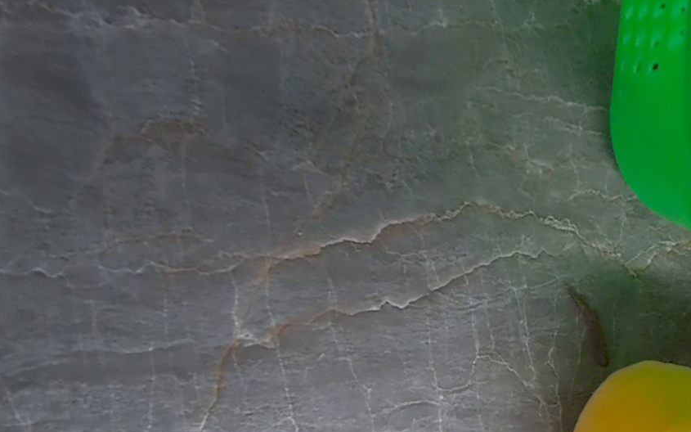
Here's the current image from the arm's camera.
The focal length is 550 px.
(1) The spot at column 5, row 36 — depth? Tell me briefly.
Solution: Around 16.8 cm.
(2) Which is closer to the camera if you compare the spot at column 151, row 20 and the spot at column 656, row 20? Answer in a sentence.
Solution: It looks like the spot at column 656, row 20 is nearer.
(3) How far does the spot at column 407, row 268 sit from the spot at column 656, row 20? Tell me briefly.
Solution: approx 9.9 cm
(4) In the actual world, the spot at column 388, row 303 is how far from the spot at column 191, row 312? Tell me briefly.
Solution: Just about 5.4 cm.
